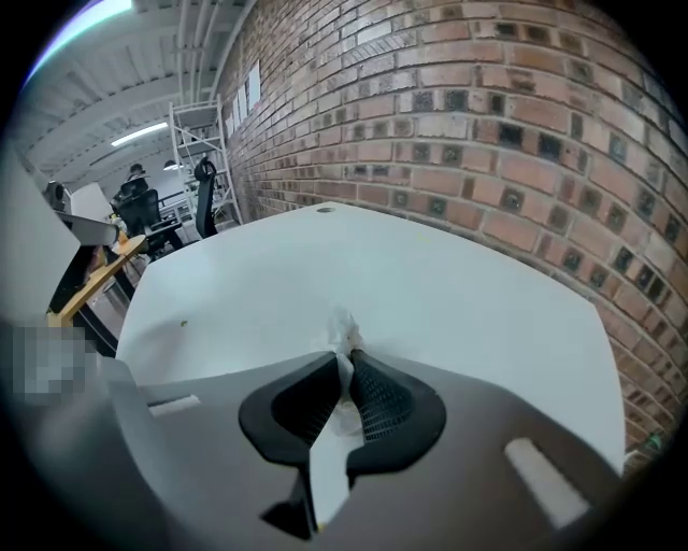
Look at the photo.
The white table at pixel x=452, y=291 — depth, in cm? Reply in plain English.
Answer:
The estimated depth of the white table at pixel x=452, y=291 from the camera is 17.8 centimetres.
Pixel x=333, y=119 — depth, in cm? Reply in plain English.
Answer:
The estimated depth of pixel x=333, y=119 from the camera is 41.0 centimetres.
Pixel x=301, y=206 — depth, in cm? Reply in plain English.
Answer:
The estimated depth of pixel x=301, y=206 from the camera is 75.6 centimetres.
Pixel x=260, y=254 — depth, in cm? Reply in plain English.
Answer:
The estimated depth of pixel x=260, y=254 from the camera is 25.9 centimetres.
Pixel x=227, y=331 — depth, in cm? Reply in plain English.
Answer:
The estimated depth of pixel x=227, y=331 from the camera is 13.5 centimetres.
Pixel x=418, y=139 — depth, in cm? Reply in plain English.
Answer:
The estimated depth of pixel x=418, y=139 from the camera is 29.0 centimetres.
